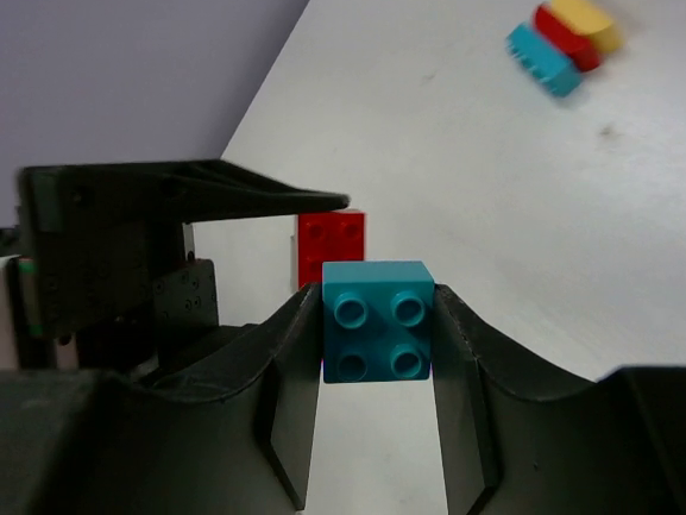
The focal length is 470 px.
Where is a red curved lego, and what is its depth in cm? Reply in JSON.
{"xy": [572, 44], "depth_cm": 34.7}
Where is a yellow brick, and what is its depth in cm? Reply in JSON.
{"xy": [579, 14], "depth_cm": 34.9}
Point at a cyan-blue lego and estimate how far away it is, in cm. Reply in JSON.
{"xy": [376, 301], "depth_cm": 13.1}
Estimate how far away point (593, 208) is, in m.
0.34
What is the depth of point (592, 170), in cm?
34.7
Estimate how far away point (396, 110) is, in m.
0.49
